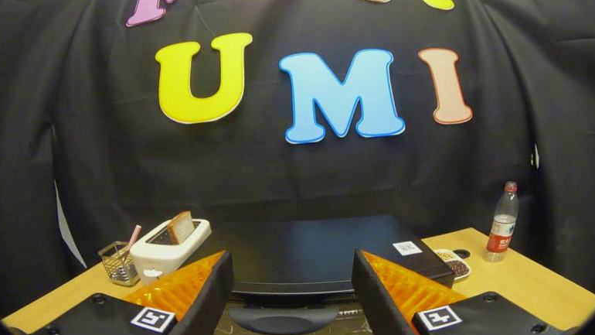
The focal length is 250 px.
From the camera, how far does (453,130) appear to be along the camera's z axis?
678 millimetres

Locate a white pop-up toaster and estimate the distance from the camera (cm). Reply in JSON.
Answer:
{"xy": [171, 247], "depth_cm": 38.0}

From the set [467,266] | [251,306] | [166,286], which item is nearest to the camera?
[166,286]

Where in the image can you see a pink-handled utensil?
(134, 235)

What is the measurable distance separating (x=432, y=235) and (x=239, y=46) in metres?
0.91

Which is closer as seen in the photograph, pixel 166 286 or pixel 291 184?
pixel 166 286

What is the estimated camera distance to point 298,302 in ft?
0.71

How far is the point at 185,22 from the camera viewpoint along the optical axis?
619 millimetres

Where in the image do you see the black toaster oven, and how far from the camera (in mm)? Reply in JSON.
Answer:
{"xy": [306, 256], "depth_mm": 306}

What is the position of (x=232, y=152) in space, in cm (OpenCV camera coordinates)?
(-17.7, -4.4, 65.8)

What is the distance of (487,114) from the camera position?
657 millimetres

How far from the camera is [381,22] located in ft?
2.12

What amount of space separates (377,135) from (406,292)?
630mm

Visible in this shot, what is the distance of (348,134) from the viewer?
66.7 cm

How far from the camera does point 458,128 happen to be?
67.8 centimetres

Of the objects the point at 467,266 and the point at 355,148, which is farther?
the point at 355,148

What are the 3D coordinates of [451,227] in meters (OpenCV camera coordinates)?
(0.523, 0.243, 0.708)

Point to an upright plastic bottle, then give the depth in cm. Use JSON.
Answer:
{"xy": [502, 223], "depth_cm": 39.7}

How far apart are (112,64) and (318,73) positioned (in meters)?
0.72

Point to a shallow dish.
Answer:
[454,264]

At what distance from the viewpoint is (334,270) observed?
264 millimetres

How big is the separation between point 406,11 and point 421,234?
2.885 feet

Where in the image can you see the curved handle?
(281, 319)
